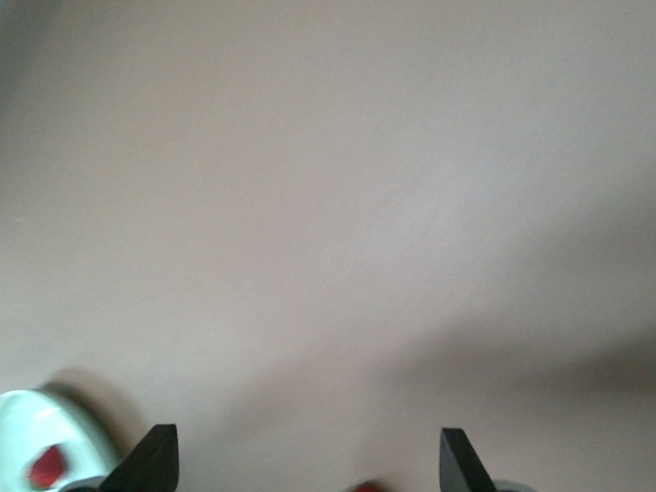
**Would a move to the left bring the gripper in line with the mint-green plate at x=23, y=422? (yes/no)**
Yes.

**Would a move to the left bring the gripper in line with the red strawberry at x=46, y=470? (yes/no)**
Yes.

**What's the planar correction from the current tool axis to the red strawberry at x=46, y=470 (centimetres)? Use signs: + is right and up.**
[-24, -14]

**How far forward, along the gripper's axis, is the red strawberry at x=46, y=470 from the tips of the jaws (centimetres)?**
21

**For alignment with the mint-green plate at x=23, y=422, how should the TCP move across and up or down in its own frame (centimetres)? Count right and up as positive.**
[-29, -11]

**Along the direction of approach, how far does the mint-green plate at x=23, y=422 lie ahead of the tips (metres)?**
0.25

